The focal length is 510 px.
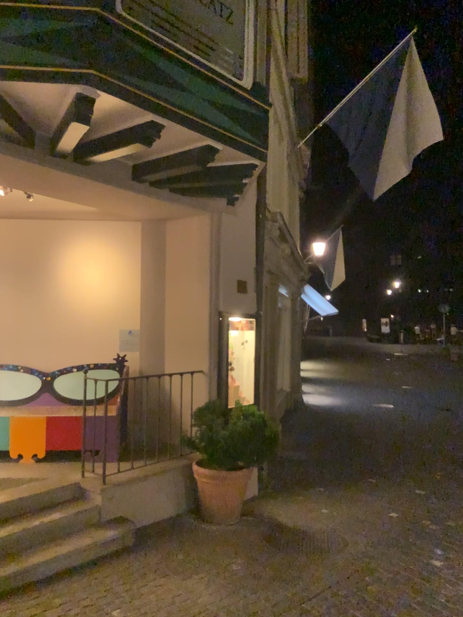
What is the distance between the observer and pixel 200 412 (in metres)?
4.73

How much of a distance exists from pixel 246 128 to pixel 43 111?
5.17ft

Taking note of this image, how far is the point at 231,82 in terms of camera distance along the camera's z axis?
392cm

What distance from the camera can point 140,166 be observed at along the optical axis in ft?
13.3

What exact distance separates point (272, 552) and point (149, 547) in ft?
3.10

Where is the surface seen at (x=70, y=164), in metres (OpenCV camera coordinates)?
(-1.21, -1.04, 3.87)

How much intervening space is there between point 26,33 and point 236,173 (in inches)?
77.9

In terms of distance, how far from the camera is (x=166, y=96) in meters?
3.39

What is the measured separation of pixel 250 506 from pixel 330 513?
0.74 m

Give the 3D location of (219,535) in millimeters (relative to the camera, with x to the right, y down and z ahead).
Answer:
(-90, 1908, 4207)

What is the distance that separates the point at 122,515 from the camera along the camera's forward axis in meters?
4.25

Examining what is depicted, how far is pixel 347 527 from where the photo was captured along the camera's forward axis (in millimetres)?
4449

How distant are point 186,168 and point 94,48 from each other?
1.29m

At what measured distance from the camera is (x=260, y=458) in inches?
186

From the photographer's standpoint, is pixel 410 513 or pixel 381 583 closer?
pixel 381 583

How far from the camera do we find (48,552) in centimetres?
357

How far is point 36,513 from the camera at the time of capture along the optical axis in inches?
151

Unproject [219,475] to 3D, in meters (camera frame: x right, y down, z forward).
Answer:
(-0.10, 1.52, 4.53)

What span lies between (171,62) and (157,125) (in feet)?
1.38
